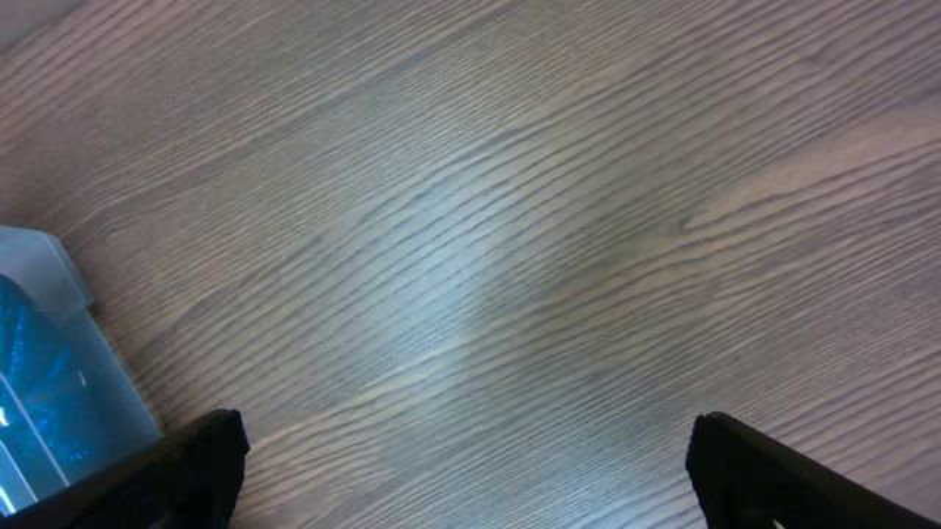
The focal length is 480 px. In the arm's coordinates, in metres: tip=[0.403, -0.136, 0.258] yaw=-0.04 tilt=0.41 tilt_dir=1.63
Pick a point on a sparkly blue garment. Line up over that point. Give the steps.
Sparkly blue garment: pixel (40, 372)
Spot straight below the gripper: (482, 301)
Offset right in the picture ≈ -0.294 m
Offset up in the picture ≈ -0.046 m
Picture right, in the arm's axes = (cos(yaw), sin(yaw)) = (cos(-0.04), sin(-0.04)) = (0.999, -0.040)
Picture up, in the arm's axes = (-sin(yaw), cos(yaw)) = (0.040, 0.999)
Move = offset right * picture right + offset up * picture up = -0.294 * (0.999, -0.040) + (-0.046) * (0.040, 0.999) = (-0.296, -0.034) m
Target = tip + move = (0.403, -0.136) + (-0.296, -0.034) = (0.107, -0.170) m
Length of the move = sqrt((-0.296)^2 + (-0.034)^2) = 0.298 m
Lined up before moving (within 0.02 m)? 0.298 >= 0.02, so no
